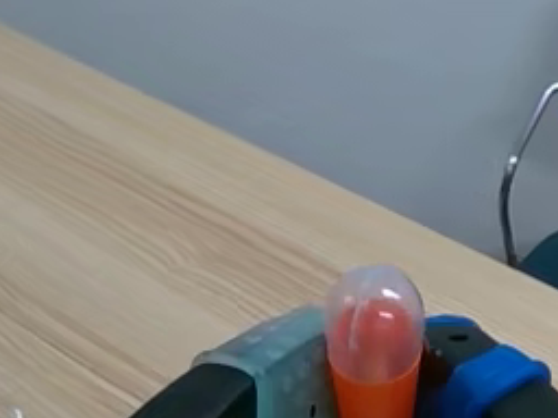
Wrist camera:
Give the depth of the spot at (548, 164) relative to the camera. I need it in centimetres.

109.4 centimetres

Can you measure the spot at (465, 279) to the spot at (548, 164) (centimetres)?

67.3 centimetres

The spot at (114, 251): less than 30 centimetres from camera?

no

